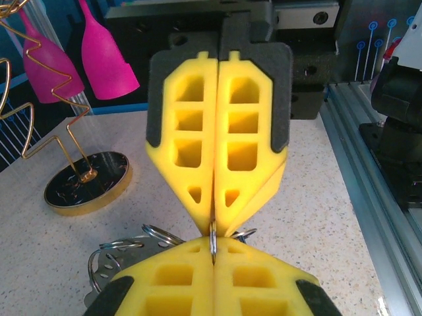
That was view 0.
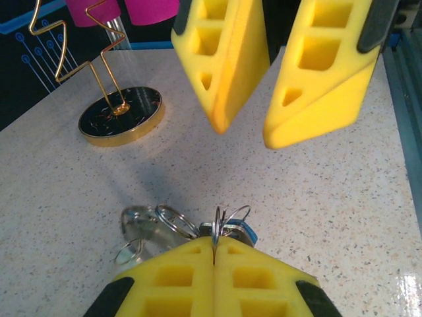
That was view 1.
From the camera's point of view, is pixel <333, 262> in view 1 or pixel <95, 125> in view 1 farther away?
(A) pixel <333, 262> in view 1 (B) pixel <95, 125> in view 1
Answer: (B) pixel <95, 125> in view 1
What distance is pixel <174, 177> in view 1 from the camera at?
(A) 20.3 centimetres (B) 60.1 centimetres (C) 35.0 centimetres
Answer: (C) 35.0 centimetres
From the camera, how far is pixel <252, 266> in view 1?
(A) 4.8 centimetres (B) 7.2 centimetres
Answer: (B) 7.2 centimetres
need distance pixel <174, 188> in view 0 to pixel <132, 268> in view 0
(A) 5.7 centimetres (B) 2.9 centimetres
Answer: (B) 2.9 centimetres
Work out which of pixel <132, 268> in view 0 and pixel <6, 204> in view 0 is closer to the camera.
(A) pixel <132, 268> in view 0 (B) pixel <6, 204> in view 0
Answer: (A) pixel <132, 268> in view 0
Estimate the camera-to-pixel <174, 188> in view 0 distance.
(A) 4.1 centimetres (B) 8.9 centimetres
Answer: (B) 8.9 centimetres
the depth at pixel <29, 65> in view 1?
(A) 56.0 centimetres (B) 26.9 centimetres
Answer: (A) 56.0 centimetres
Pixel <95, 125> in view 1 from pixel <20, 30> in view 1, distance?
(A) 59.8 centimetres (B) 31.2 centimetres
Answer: (B) 31.2 centimetres
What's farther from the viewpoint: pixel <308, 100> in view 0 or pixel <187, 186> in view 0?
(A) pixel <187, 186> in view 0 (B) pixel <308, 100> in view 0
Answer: (B) pixel <308, 100> in view 0
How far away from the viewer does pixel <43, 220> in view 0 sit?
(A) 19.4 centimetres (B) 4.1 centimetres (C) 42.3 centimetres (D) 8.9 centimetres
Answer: (C) 42.3 centimetres
